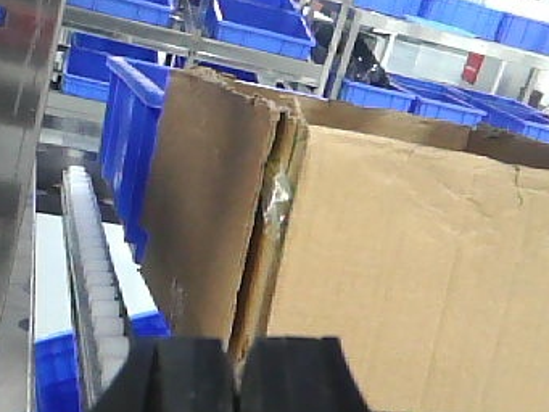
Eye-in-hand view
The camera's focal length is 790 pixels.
The point at (430, 181) lies at roughly 43.9cm from the camera.
The distance between the camera and the point at (408, 364) comes out to 46.5cm.
The camera sees the point at (195, 298) at a depth of 48.0cm.
The point at (392, 226) lies at roughly 43.6cm from the camera.
The distance of the point at (195, 298) from the point at (392, 226) is about 12.7cm.
The point at (483, 337) appears at a camera distance of 47.8cm.
